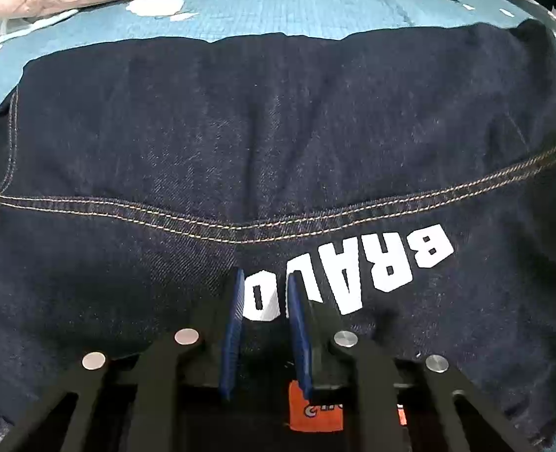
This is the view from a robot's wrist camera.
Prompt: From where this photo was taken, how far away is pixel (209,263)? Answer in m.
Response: Roughly 0.147 metres.

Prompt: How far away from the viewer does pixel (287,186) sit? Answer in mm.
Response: Roughly 168 millimetres.

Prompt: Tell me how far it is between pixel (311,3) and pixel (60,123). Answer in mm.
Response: Roughly 314 millimetres.

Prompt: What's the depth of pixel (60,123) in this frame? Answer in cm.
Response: Roughly 17.6 centimetres.

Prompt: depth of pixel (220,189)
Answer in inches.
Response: Roughly 6.5 inches.

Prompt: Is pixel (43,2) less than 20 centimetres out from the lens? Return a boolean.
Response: False

